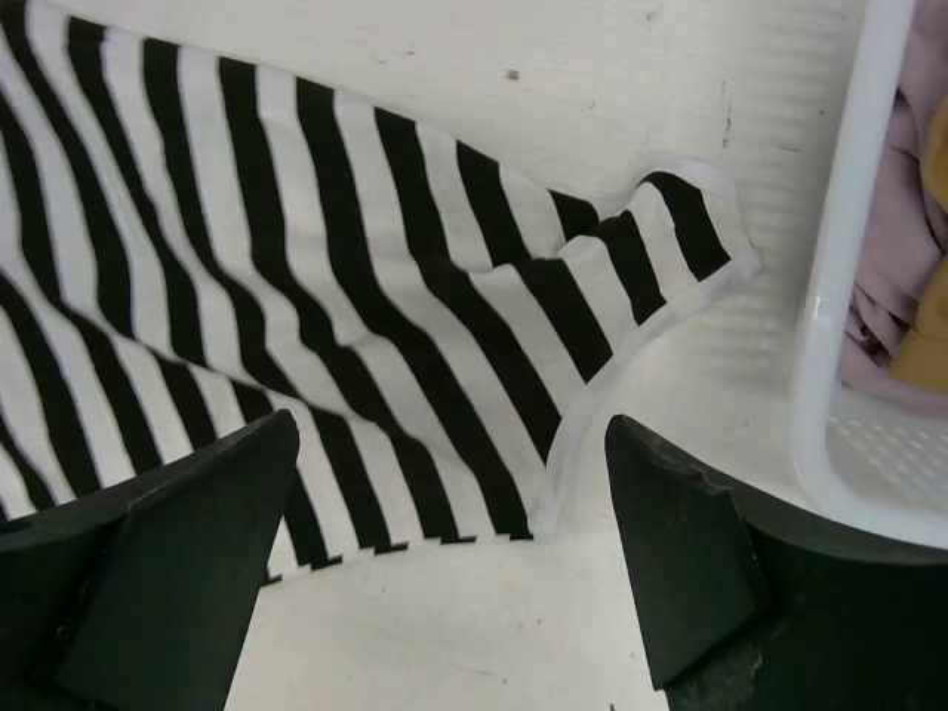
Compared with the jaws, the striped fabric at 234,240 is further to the left in the image.
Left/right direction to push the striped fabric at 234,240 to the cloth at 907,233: right.
